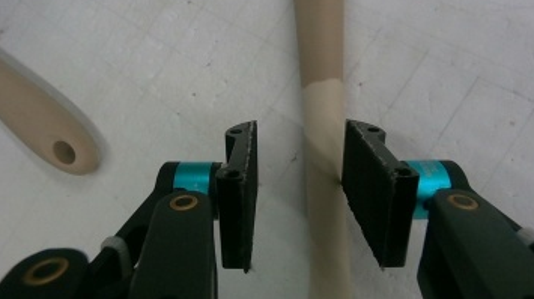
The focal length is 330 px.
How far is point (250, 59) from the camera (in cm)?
14.1
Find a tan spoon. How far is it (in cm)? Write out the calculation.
Pixel: (33, 116)
Opposite edges: (2, 119), (33, 83)
Apparent size = sqrt((33 - 2)**2 + (119 - 83)**2) = 48 px
Actual size ~ 2.2 cm
Depth = focal length * actual size / apparent size = 330 * 2.2 / 48 = 15.1 cm
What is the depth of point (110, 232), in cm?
14.6
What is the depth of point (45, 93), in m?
0.163
